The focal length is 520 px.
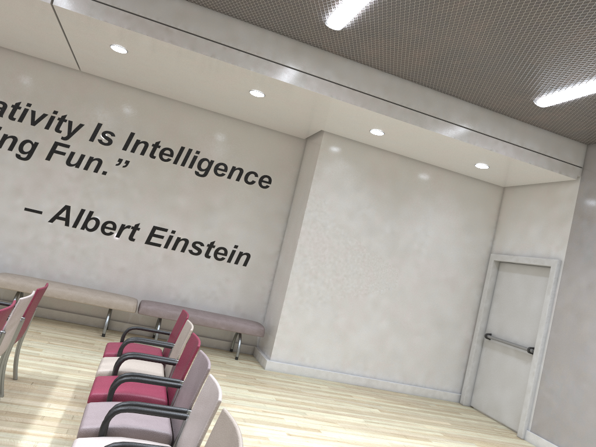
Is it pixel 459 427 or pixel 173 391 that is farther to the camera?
pixel 459 427

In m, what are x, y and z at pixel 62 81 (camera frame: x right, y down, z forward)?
(-3.34, -2.03, 7.33)

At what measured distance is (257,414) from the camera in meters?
5.20

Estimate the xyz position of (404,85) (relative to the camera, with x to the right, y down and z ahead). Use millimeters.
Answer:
(1282, -1658, 6194)

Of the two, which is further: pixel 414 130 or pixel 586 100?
pixel 414 130

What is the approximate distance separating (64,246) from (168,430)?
5.16m

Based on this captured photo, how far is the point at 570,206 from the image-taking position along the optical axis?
275 inches

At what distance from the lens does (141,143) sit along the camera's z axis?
7623 mm

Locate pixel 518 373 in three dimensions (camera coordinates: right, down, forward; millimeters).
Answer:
(3081, 2098, 7219)

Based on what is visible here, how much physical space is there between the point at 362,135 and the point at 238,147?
199 centimetres

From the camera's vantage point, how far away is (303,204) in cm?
763

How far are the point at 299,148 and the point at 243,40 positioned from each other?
2846mm

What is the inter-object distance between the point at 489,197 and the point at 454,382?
9.85 feet

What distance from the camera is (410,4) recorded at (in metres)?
4.52

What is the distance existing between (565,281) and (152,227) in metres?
5.78

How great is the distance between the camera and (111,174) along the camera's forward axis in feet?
24.6

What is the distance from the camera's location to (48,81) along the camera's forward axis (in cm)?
727

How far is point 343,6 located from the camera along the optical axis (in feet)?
15.6

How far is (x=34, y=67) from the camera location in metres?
7.22

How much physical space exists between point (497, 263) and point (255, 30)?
204 inches

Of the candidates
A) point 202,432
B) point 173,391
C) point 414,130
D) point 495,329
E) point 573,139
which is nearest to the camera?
point 202,432

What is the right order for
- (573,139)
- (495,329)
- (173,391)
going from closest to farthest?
(173,391)
(573,139)
(495,329)

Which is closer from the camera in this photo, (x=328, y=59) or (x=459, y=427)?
(x=328, y=59)
